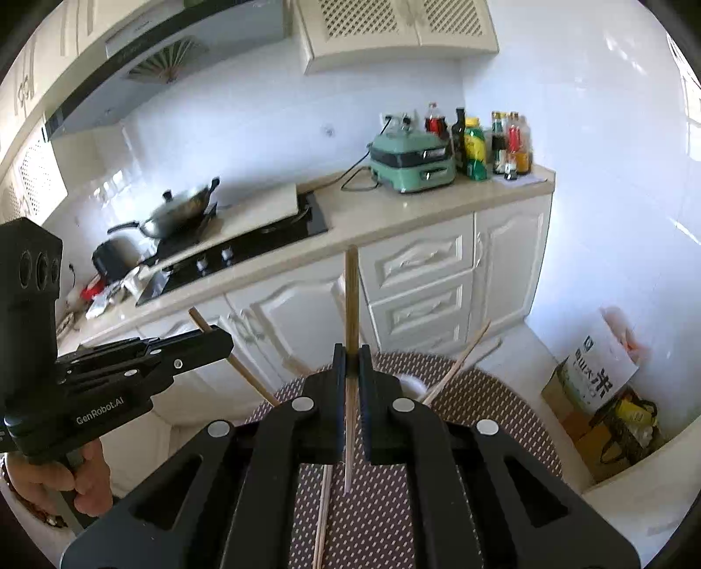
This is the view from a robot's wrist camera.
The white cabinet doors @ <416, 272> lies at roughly 84.7 cm from the camera.
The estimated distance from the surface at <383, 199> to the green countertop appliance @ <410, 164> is 15.6 cm.
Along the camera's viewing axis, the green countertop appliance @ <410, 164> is 78.1 cm out.
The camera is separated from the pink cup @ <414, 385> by 32.8 cm.
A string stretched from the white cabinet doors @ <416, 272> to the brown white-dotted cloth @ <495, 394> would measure 52.4 cm.
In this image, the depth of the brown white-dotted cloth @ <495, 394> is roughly 37.4 cm.
